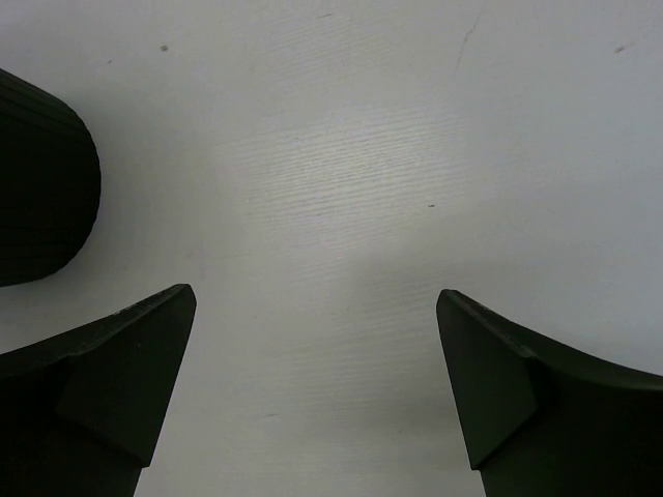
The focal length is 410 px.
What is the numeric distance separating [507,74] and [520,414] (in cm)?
28.0

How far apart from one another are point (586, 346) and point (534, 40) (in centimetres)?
22.1

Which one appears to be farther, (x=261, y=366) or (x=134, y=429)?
(x=261, y=366)

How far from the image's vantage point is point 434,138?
30.4 cm

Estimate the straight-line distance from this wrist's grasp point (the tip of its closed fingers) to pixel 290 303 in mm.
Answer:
181

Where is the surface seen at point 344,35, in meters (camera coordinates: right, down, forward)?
(0.010, -0.174, 0.321)

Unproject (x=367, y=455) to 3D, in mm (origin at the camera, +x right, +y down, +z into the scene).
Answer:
(27, 155, 312)

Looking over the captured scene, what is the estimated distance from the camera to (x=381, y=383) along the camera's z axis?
31.0 centimetres

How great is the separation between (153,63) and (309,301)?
9.99 inches

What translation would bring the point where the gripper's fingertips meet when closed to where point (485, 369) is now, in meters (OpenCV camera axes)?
(0.046, 0.013, -0.044)

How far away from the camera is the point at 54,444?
0.077 m

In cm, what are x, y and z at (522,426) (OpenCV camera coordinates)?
(4.0, 3.6, 8.5)

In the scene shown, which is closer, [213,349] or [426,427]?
[426,427]

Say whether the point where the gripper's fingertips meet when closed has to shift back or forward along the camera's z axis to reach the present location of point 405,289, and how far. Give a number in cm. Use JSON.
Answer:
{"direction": "forward", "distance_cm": 15.8}

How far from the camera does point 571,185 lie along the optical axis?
0.283 m

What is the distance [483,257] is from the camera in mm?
295

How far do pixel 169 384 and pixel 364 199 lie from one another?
217mm

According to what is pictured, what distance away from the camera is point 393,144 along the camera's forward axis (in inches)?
12.23

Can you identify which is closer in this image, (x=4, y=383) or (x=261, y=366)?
(x=4, y=383)

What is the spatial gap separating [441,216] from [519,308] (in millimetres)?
86

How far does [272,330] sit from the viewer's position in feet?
1.083

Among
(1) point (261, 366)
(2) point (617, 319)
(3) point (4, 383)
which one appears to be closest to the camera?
(3) point (4, 383)

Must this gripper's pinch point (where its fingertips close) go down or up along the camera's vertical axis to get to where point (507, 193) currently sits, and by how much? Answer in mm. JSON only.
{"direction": "up", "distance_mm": 61}

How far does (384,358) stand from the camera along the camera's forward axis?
31.0 cm

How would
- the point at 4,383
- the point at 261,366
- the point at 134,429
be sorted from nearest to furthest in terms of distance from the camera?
the point at 4,383
the point at 134,429
the point at 261,366

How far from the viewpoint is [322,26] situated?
32.5 cm

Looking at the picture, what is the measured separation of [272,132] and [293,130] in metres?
0.018
